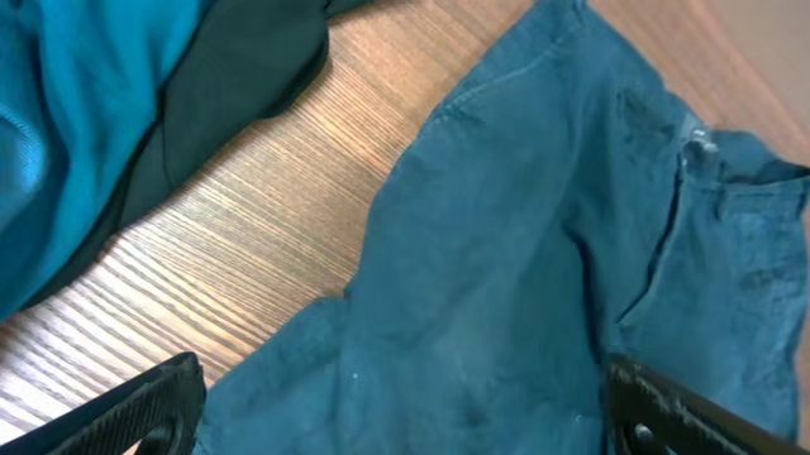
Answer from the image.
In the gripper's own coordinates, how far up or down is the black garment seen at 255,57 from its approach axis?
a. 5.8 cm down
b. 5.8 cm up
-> b
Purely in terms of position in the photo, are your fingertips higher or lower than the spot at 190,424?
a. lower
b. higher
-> b
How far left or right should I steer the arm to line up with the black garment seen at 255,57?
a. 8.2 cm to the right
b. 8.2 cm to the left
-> b
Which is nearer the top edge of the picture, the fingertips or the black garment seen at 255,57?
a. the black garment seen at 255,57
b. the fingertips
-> a
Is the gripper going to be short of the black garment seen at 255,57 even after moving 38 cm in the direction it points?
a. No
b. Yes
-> a
